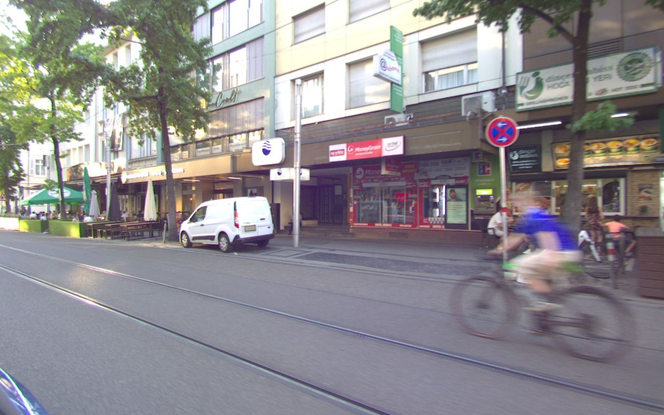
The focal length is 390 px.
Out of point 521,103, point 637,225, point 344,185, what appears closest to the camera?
point 521,103

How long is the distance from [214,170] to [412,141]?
34.0ft

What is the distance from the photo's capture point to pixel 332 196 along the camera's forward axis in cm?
2078

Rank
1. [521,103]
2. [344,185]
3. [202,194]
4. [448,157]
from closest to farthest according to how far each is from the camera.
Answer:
[521,103] < [448,157] < [344,185] < [202,194]

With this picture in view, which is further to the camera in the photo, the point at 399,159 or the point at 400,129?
the point at 399,159

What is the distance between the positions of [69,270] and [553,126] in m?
13.7

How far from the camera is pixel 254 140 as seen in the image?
66.1ft

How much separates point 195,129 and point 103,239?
858 centimetres

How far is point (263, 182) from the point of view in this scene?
20184 mm

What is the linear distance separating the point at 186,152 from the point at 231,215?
13.3 meters

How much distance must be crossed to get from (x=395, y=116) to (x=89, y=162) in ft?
103

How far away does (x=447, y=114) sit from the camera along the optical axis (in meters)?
13.8

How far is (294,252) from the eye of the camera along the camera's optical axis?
12.9m

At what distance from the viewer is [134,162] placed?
28.9 meters

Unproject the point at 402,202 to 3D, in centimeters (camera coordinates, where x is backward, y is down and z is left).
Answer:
(-1719, -20, -313)

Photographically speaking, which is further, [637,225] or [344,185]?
[344,185]

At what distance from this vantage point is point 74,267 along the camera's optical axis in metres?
10.3

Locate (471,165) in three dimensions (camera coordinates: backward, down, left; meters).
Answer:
(-13.25, -1.40, -4.74)

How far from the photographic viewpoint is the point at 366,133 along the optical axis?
13.2 meters

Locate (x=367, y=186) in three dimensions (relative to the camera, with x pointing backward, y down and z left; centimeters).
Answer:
(-1596, -83, -145)

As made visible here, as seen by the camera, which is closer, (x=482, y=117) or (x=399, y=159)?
(x=482, y=117)

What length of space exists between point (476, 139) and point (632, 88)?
11.3 ft

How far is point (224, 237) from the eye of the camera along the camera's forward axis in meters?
13.3
